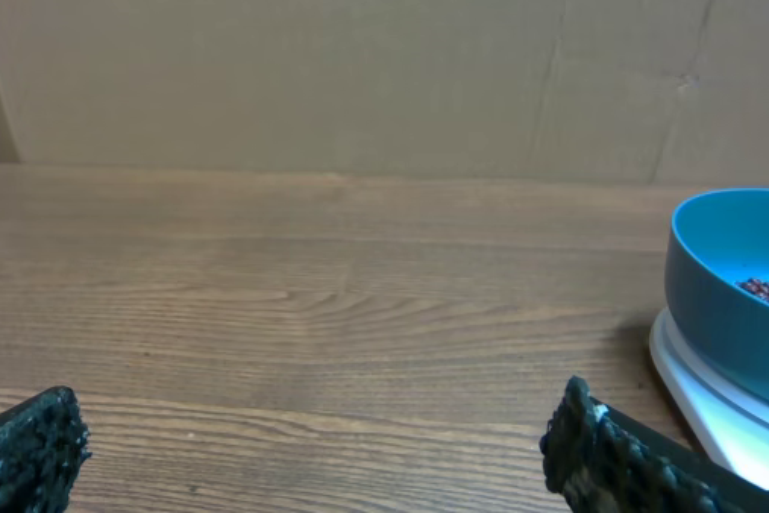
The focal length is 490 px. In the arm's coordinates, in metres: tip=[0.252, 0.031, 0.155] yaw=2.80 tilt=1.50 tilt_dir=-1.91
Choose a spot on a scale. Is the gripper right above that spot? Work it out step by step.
Scale: pixel (753, 436)
Where the gripper would land: below the image
Gap right in the image ≈ 0.227 m
Gap up in the image ≈ 0.107 m
Image right, in the arm's axes = (cos(yaw), sin(yaw)) = (cos(2.80), sin(2.80)) = (-0.942, 0.335)
Image up, in the arm's axes = (-sin(yaw), cos(yaw)) = (-0.335, -0.942)
Move = gap right * image right + gap up * image up = 0.227 * (-0.942, 0.335) + 0.107 * (-0.335, -0.942) = (-0.250, -0.025) m
Target = tip + move = (0.252, 0.031) + (-0.250, -0.025) = (0.002, 0.006) m
Distance to move = sqrt((-0.250)^2 + (-0.025)^2) = 0.251 m
Lined up (within 0.02 m)? 0.251 >= 0.02, so no
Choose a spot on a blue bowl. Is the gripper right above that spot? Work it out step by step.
Blue bowl: pixel (739, 226)
Where the gripper would land: below the image
Gap right in the image ≈ 0.282 m
Gap up in the image ≈ 0.228 m
Image right, in the arm's axes = (cos(yaw), sin(yaw)) = (cos(2.80), sin(2.80)) = (-0.942, 0.335)
Image up, in the arm's axes = (-sin(yaw), cos(yaw)) = (-0.335, -0.942)
Move = gap right * image right + gap up * image up = 0.282 * (-0.942, 0.335) + 0.228 * (-0.335, -0.942) = (-0.342, -0.120) m
Target = tip + move = (0.252, 0.031) + (-0.342, -0.120) = (-0.090, -0.089) m
Distance to move = sqrt((-0.342)^2 + (-0.120)^2) = 0.362 m
Lined up (within 0.02 m)? 0.362 >= 0.02, so no
